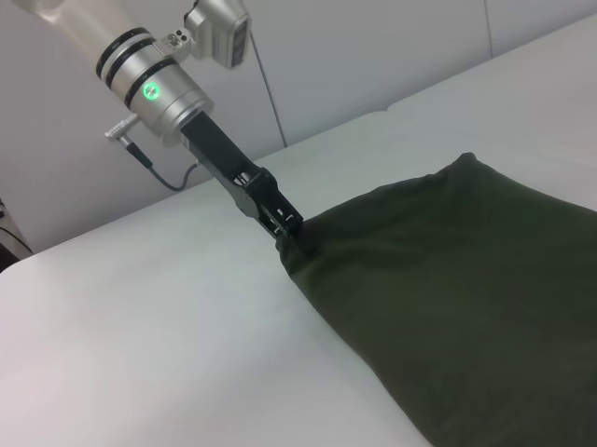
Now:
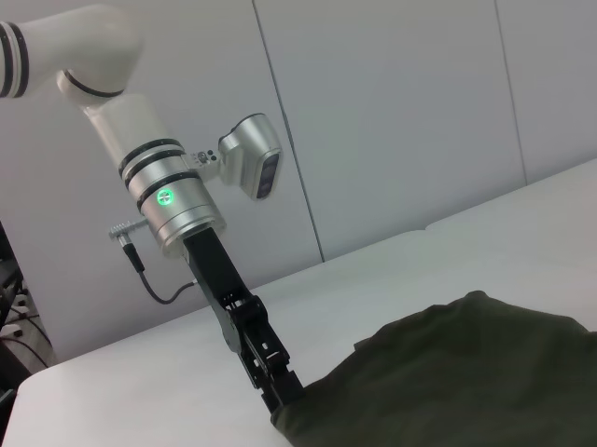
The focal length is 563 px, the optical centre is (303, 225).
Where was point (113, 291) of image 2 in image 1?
[79, 185]
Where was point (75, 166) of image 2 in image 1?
[22, 59]
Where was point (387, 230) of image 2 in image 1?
[350, 112]
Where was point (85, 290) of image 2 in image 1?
[50, 184]
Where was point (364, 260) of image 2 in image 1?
[325, 145]
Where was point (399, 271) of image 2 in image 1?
[357, 156]
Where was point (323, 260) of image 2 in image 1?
[285, 145]
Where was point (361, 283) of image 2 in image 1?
[321, 170]
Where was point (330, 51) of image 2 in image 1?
out of view
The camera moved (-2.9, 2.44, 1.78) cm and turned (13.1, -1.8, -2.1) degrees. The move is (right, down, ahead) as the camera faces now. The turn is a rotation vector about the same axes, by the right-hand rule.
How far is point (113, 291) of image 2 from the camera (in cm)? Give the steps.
Match in image 1: (79, 185)
Lens distortion: small
With the camera's turn undone = (79, 185) rotated by (-13.1, 1.8, 2.1) degrees = (97, 306)
Parallax in x = 97 - 113 = -16 px
Pixels from centre = 97 - 303 = -206 px
Depth = (focal length * move right - pixels from centre * move ahead) / parallax = (563 * (-2.9) - (-206) * 1.78) / (-16) = (-1632.7 - (-366.68)) / (-16) = -1266.02 / (-16) = 79.1 cm
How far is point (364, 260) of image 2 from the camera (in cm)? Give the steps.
Match in image 1: (325, 145)
Lens distortion: small
With the camera's turn undone = (325, 145) rotated by (-13.1, 1.8, 2.1) degrees = (343, 276)
Parallax in x = 343 - 364 = -21 px
Pixels from centre = 343 - 303 = 40 px
Depth = (focal length * move right - pixels from centre * move ahead) / parallax = (563 * (-2.9) - 40 * 1.78) / (-21) = (-1632.7 - 71.2) / (-21) = -1703.9 / (-21) = 81.1 cm
